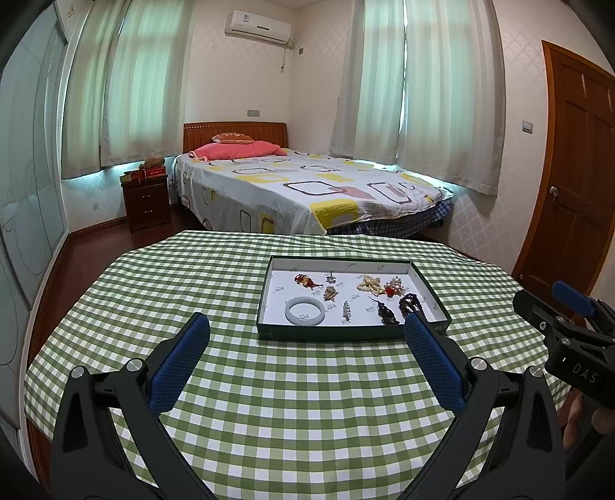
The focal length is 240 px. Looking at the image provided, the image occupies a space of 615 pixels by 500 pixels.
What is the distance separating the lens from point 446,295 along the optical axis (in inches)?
18.28

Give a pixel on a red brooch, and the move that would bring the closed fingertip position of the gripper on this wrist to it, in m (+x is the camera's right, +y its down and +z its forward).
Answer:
(305, 279), offset (-0.004, 0.029, 0.347)

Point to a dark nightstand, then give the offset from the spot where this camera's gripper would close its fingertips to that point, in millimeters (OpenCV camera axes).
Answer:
(148,202), offset (-1442, -449, 1632)

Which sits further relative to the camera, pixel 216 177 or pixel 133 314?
pixel 216 177

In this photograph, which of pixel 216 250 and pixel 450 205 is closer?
pixel 216 250

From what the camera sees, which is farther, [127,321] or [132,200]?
[132,200]

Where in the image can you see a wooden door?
(572,184)

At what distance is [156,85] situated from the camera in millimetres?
1554

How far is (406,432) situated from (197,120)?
2.817 m

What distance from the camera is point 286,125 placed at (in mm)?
2839

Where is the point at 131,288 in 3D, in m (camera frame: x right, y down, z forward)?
(-0.382, 0.087, 0.405)

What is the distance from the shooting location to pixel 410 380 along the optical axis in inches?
11.00

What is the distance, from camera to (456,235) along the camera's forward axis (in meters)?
1.643

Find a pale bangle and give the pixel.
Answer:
[305,310]

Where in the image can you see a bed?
(307, 192)

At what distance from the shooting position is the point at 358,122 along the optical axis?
76.27 inches

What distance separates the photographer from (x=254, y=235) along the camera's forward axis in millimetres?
736

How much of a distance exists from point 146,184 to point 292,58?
242.0 cm

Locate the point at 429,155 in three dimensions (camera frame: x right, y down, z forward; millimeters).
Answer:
(956, -722, 1576)

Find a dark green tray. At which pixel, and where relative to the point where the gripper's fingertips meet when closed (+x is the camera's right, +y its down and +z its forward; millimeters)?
(430, 290), offset (250, 52, 301)

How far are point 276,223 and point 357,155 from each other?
154.4 cm

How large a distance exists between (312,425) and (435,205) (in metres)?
1.572

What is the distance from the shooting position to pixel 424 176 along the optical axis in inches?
67.95
